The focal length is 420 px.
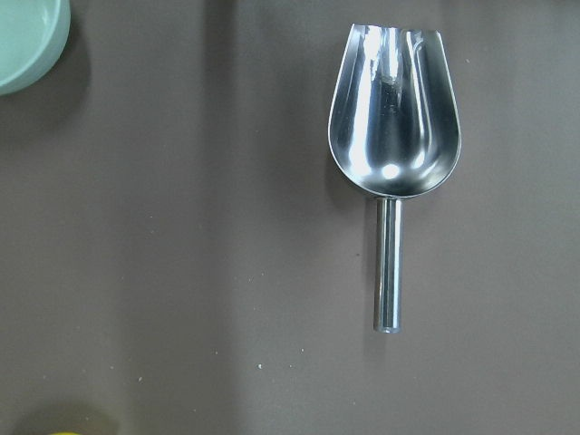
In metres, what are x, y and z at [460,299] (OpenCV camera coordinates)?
(0.139, 0.068, 0.344)

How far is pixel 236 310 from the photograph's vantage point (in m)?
0.340

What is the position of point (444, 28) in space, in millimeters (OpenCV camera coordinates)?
(126, -154, 343)

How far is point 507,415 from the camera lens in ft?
1.131

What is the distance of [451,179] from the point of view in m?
0.343

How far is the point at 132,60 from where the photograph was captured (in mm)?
338

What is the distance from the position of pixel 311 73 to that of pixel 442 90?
103 mm

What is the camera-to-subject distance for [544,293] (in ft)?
1.132

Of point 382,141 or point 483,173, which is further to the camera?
point 483,173

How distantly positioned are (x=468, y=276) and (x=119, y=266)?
284mm

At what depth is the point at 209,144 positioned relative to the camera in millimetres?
339

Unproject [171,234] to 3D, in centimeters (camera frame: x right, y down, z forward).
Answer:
(-9.7, 1.5, 33.9)

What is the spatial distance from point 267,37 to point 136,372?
0.291m

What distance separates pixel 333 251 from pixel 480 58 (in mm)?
200

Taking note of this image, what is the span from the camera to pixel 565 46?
34.5 centimetres

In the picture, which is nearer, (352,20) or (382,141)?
(382,141)

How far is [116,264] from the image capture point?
0.338 meters

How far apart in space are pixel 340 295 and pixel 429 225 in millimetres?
93

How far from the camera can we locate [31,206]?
336mm

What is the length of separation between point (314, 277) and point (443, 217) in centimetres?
11.7
